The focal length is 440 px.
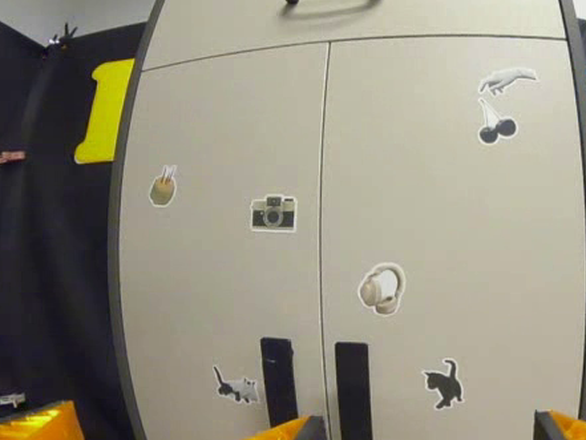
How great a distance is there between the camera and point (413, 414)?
35.2 cm

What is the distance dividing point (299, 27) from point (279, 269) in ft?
0.975

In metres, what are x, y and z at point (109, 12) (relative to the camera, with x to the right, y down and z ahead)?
(-0.766, -0.848, 1.325)

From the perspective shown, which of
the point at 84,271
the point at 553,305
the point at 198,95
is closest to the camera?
the point at 553,305

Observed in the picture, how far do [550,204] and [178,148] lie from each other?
39.1cm

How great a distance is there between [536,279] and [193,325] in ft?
1.133

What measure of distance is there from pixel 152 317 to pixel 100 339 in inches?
22.55

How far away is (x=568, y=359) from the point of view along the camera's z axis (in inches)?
12.13

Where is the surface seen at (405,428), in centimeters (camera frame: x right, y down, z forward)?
(9.4, 22.8, 35.3)

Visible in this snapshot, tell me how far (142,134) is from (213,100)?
3.97 inches

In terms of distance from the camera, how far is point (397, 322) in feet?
1.200

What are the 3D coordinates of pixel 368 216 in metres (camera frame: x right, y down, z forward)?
(0.069, -0.004, 0.385)

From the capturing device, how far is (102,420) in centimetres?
86.6

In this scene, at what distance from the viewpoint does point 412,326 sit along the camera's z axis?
361mm

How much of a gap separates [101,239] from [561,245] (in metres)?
0.915

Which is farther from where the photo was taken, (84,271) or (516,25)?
(84,271)

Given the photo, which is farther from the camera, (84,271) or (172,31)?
(84,271)

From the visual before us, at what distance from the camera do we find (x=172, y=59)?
19.29 inches

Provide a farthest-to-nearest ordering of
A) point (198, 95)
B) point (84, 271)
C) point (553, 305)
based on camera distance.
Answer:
point (84, 271), point (198, 95), point (553, 305)

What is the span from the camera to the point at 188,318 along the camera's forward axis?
436 millimetres

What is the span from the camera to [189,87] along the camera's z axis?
0.472 metres

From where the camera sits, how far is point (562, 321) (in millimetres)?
314
